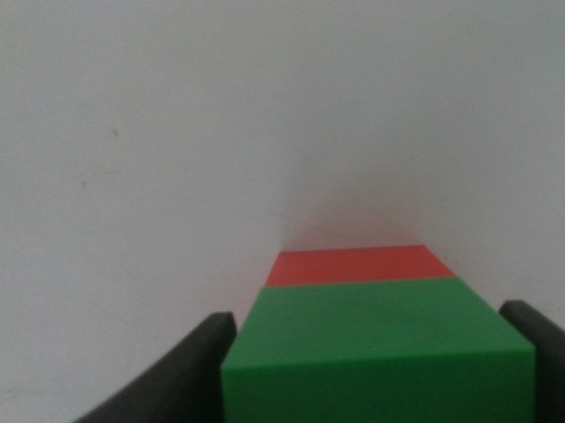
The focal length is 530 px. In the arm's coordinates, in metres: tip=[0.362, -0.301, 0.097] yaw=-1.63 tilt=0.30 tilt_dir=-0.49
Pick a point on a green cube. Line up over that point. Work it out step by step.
Green cube: pixel (376, 351)
Where the gripper would land: (375, 350)
Error right in the image ≈ -0.004 m
Error up in the image ≈ 0.011 m
Image right, in the arm's axes = (cos(yaw), sin(yaw)) = (cos(-1.63), sin(-1.63)) = (-0.059, -0.998)
Image up, in the arm's axes = (-sin(yaw), cos(yaw)) = (0.998, -0.059)
Move = error right × image right + error up × image up = -0.004 × (-0.059, -0.998) + 0.011 × (0.998, -0.059) = (0.011, 0.003) m
New position = tip + move = (0.362, -0.301) + (0.011, 0.003) = (0.373, -0.298) m
Distance to move = √(0.011² + 0.003²) = 0.011 m
Lined up before moving (within 0.02 m)? 0.011 < 0.02, so yes
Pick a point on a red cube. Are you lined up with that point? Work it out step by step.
Red cube: pixel (358, 264)
Where the gripper would land: (375, 350)
Error right in the image ≈ 0.001 m
Error up in the image ≈ 0.012 m
Image right, in the arm's axes = (cos(yaw), sin(yaw)) = (cos(-1.63), sin(-1.63)) = (-0.059, -0.998)
Image up, in the arm's axes = (-sin(yaw), cos(yaw)) = (0.998, -0.059)
Move = error right × image right + error up × image up = 0.001 × (-0.059, -0.998) + 0.012 × (0.998, -0.059) = (0.012, -0.002) m
New position = tip + move = (0.362, -0.301) + (0.012, -0.002) = (0.374, -0.303) m
Distance to move = √(0.012² + (-0.002)²) = 0.012 m
Lined up (within 0.02 m)? 0.012 < 0.02, so yes
